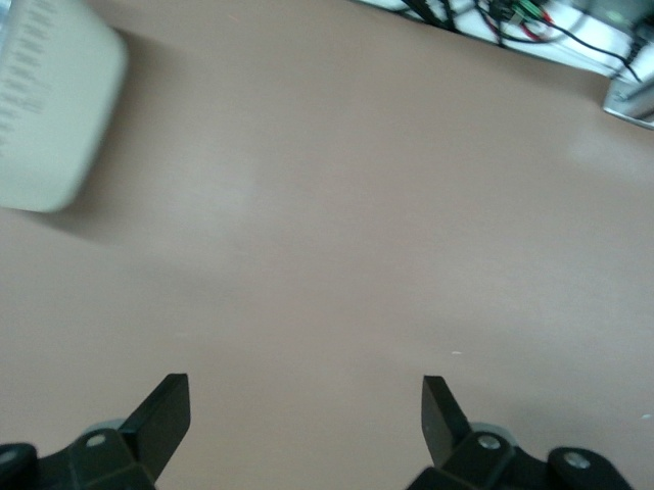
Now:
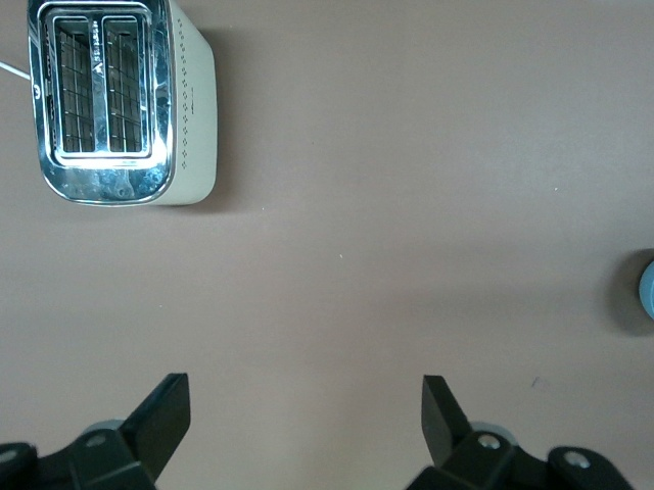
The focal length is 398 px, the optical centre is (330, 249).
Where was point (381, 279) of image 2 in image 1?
[222, 380]
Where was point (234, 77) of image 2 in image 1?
[144, 94]
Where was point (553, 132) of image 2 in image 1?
[478, 284]
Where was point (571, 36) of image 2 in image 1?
[531, 184]
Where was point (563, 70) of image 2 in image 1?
[511, 219]
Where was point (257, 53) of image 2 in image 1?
[178, 79]
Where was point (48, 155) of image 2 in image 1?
out of view
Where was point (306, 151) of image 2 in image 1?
[190, 202]
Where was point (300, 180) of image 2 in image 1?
[173, 232]
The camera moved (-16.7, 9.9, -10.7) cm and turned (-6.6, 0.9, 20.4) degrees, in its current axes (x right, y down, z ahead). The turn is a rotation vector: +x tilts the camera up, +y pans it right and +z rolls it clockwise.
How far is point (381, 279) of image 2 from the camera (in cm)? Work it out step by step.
Same point in image 1: (222, 380)
Lens distortion: small
Corrected for the turn = (222, 380) rotated by (6.6, -0.9, -20.4) degrees = (262, 361)
Shift in x = 262 - 381 = -119 px
Pixels from centre = 262 - 330 = -68 px
Depth = (focal length × move right - pixels from centre × move ahead) / shift = (398 × (-16.7) - (-68) × (-10.7)) / (-119) = (-6646.6 - 727.6) / (-119) = -7374.2 / (-119) = 62.0 cm
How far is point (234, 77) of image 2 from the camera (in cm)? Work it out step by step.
Same point in image 1: (144, 94)
Lens distortion: small
Corrected for the turn = (144, 94) rotated by (6.6, -0.9, -20.4) degrees = (75, 120)
Shift in x = 75 - 234 = -159 px
Pixels from centre = 75 - 330 = -255 px
Depth = (focal length × move right - pixels from centre × move ahead) / shift = (398 × (-16.7) - (-255) × (-10.7)) / (-159) = (-6646.6 - 2728.5) / (-159) = -9375.1 / (-159) = 59.0 cm
